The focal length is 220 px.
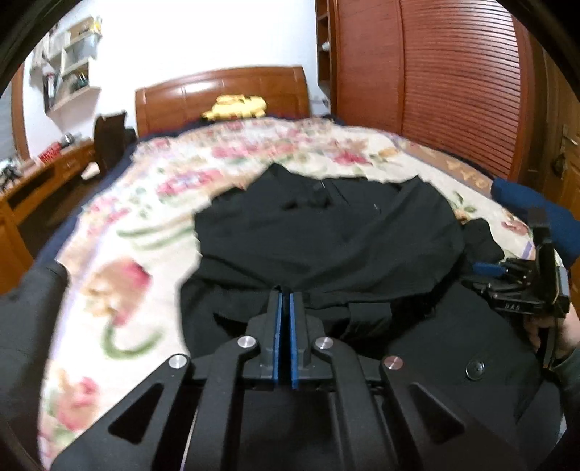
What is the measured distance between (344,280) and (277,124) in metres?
1.348

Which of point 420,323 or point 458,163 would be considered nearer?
point 420,323

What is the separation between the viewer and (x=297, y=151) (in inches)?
31.07

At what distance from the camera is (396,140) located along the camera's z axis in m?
0.742

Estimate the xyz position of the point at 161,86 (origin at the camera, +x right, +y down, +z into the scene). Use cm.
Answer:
(-100.2, -122.3, 123.1)

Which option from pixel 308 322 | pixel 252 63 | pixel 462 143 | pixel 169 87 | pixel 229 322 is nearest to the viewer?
pixel 308 322

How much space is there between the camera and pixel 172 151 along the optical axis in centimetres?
101.2

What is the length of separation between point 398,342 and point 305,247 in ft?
0.558

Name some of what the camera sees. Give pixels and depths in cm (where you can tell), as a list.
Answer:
- wooden wardrobe (452,83)
- wooden headboard (219,91): 140.1 cm
- large black coat (326,232): 32.5 cm
- blue cloth (525,203)
- yellow plush toy (235,106): 134.4 cm
- wooden desk (44,181)

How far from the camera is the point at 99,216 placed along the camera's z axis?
46.9cm

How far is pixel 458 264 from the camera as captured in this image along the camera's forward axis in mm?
232

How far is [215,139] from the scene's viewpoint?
1.166 metres

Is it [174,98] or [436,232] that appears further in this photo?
[174,98]

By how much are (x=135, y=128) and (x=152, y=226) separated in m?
1.603

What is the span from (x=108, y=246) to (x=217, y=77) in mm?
1658

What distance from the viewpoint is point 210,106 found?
1424 mm

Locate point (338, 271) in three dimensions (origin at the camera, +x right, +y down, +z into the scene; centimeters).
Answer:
(5.7, 3.5, 24.9)

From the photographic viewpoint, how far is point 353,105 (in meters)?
1.288
